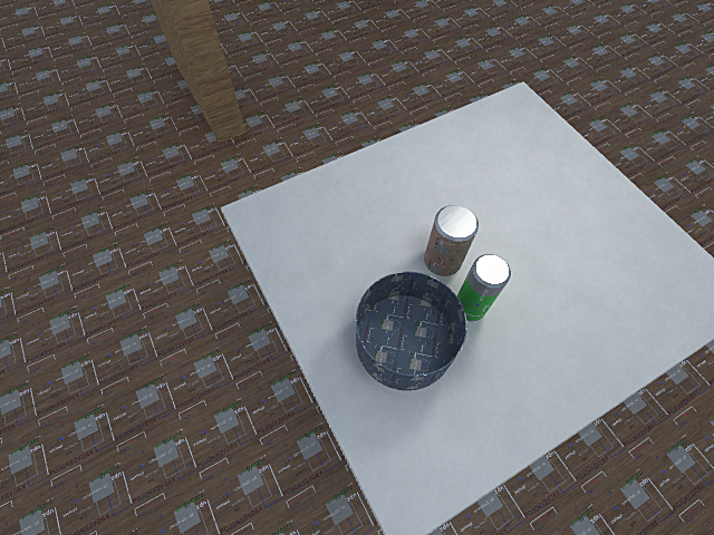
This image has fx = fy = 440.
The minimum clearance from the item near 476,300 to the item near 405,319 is 2 cm.
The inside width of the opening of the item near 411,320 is 15 cm.
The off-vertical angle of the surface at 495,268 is 90°.
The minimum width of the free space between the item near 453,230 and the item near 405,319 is 5 cm.
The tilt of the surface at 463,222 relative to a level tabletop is 0°.
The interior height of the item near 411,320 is 8 cm.
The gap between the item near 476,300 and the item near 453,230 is 4 cm.
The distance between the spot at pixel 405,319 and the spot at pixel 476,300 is 12 cm.
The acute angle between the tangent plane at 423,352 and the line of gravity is 90°.
